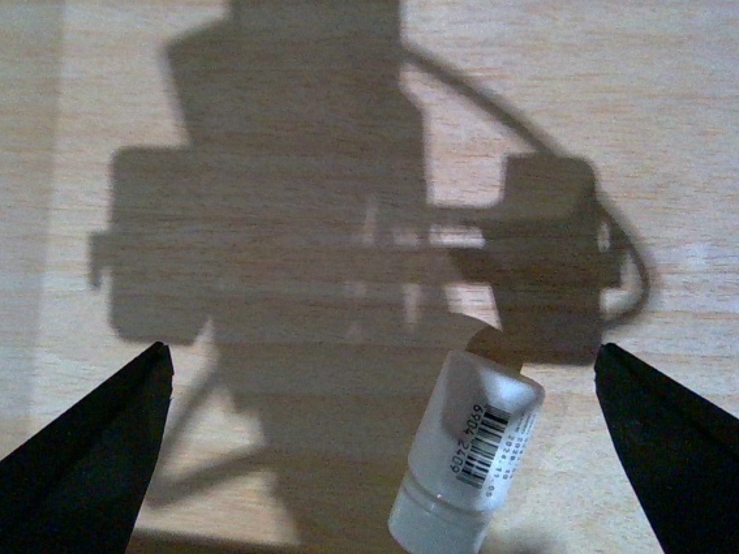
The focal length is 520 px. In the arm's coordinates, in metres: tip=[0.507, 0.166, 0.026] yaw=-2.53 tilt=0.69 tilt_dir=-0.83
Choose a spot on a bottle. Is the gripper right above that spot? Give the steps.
Bottle: pixel (468, 451)
Where the gripper would land: (381, 351)
Gap right in the image ≈ 0.021 m
Gap up in the image ≈ -0.021 m
Image right, in the arm's axes = (cos(yaw), sin(yaw)) = (cos(-2.53), sin(-2.53)) = (-0.819, -0.574)
Image up, in the arm's axes = (-sin(yaw), cos(yaw)) = (0.574, -0.819)
Move = gap right × image right + gap up × image up = 0.021 × (-0.819, -0.574) + (-0.021) × (0.574, -0.819) = (-0.029, 0.005) m
Goal = tip + move = (0.507, 0.166) + (-0.029, 0.005) = (0.478, 0.171) m
Distance to move = √((-0.029)² + 0.005²) = 0.029 m
Lined up (within 0.02 m)? 0.029 ≥ 0.02, so no
